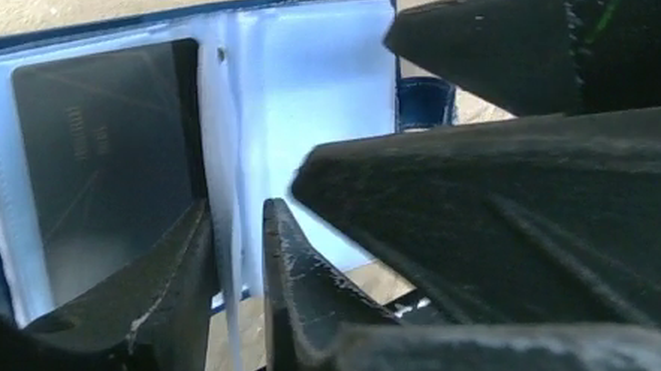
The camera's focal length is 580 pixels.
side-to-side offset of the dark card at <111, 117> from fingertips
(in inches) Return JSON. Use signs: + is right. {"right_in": -1.5}
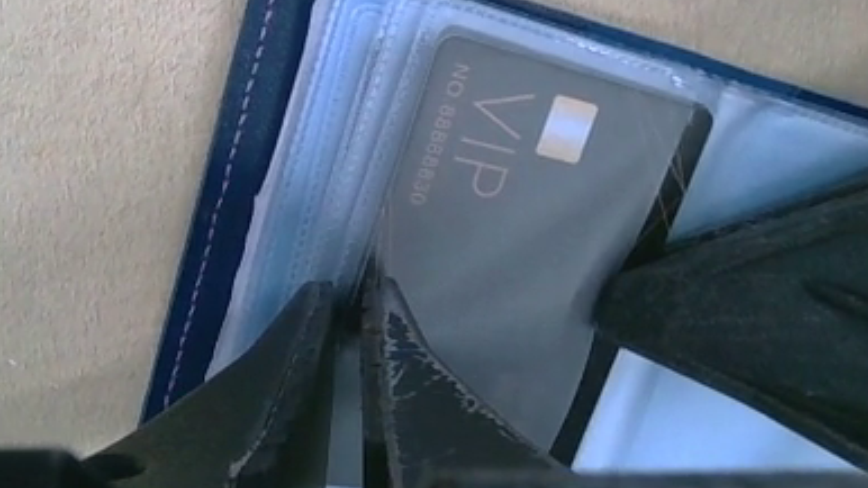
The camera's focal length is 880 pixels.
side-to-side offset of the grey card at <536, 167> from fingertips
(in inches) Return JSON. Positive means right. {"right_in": 1.3}
